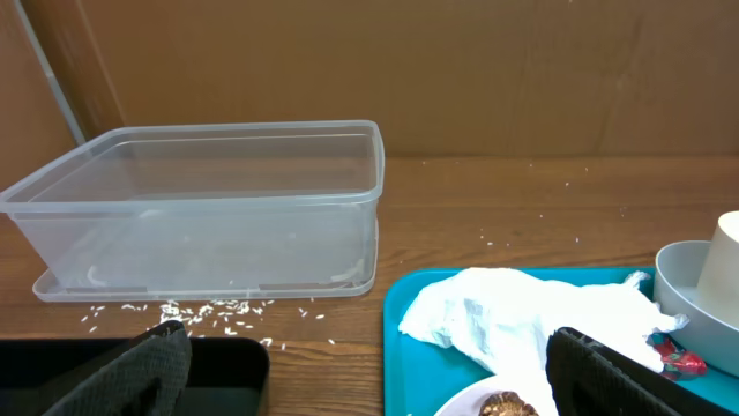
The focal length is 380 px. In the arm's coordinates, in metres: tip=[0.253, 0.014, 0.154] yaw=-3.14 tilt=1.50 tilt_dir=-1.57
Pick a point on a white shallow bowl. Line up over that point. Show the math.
White shallow bowl: pixel (709, 336)
Where the gripper would land: below the picture
Offset right in the picture ~ 0.228 m
Offset up in the picture ~ 0.110 m
Picture right, in the arm's axes = (cos(yaw), sin(yaw)) = (cos(-3.14), sin(-3.14)) = (-1.000, -0.002)
Picture up, in the arm's axes = (-sin(yaw), cos(yaw)) = (0.002, -1.000)
Move = offset right * picture right + offset up * picture up = 0.228 * (-1.000, -0.002) + 0.110 * (0.002, -1.000) = (-0.228, -0.110) m
Goal = tip + move = (0.253, 0.014) + (-0.228, -0.110) = (0.025, -0.096) m
Distance to move = sqrt((-0.228)**2 + (-0.110)**2) = 0.253 m
Lined up before the move (within 0.02 m)? 0.253 >= 0.02, so no
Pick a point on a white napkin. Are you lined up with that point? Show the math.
White napkin: pixel (491, 312)
Where the gripper would land: below the picture
Offset right in the picture ~ 0.083 m
Offset up in the picture ~ 0.127 m
Picture right, in the arm's axes = (cos(yaw), sin(yaw)) = (cos(-3.14), sin(-3.14)) = (-1.000, -0.002)
Picture up, in the arm's axes = (-sin(yaw), cos(yaw)) = (0.002, -1.000)
Move = offset right * picture right + offset up * picture up = 0.083 * (-1.000, -0.002) + 0.127 * (0.002, -1.000) = (-0.083, -0.127) m
Goal = tip + move = (0.253, 0.014) + (-0.083, -0.127) = (0.170, -0.113) m
Distance to move = sqrt((-0.083)**2 + (-0.127)**2) = 0.152 m
Lined up (within 0.02 m)? 0.152 >= 0.02, so no
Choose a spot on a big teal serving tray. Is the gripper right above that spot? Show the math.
Big teal serving tray: pixel (430, 371)
Where the gripper would land: below the picture
Offset right in the picture ~ 0.041 m
Offset up in the picture ~ 0.109 m
Picture right, in the arm's axes = (cos(yaw), sin(yaw)) = (cos(-3.14), sin(-3.14)) = (-1.000, -0.002)
Picture up, in the arm's axes = (-sin(yaw), cos(yaw)) = (0.002, -1.000)
Move = offset right * picture right + offset up * picture up = 0.041 * (-1.000, -0.002) + 0.109 * (0.002, -1.000) = (-0.041, -0.109) m
Goal = tip + move = (0.253, 0.014) + (-0.041, -0.109) = (0.212, -0.095) m
Distance to move = sqrt((-0.041)**2 + (-0.109)**2) = 0.116 m
Lined up (within 0.02 m)? 0.116 >= 0.02, so no
